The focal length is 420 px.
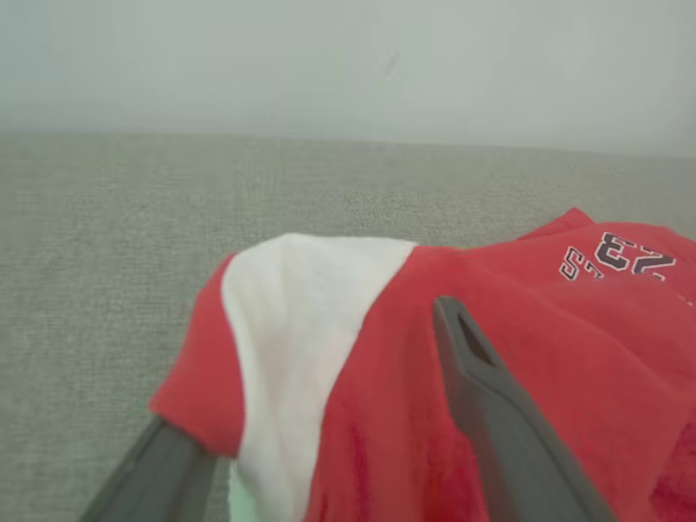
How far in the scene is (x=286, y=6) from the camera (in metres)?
0.38

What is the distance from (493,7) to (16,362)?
1.519ft

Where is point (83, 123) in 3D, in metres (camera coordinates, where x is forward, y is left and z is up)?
(0.409, 0.256, 0.134)

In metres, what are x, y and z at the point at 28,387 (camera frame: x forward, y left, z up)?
(0.136, 0.110, -0.043)

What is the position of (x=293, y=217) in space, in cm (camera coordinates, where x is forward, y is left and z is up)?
(22.4, 2.9, 2.3)

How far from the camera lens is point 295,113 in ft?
1.47

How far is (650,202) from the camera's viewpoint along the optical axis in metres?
0.33

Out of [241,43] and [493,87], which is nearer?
[241,43]

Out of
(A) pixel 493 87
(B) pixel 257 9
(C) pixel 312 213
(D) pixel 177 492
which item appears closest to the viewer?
(D) pixel 177 492

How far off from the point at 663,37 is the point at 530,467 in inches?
22.50

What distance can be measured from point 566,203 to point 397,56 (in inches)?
9.09

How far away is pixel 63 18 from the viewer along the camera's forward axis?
0.35 metres

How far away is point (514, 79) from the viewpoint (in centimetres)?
46.5

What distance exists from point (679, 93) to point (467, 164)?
0.39 meters

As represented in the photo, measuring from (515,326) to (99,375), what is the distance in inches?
5.64

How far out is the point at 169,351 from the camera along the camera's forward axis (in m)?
0.16

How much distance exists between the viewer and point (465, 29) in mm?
420

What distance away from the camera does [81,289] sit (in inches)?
6.53

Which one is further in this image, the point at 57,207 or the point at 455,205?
the point at 455,205

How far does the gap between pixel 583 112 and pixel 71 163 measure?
52.9cm

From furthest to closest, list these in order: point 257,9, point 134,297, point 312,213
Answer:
1. point 257,9
2. point 312,213
3. point 134,297

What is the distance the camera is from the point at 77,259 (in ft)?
0.58
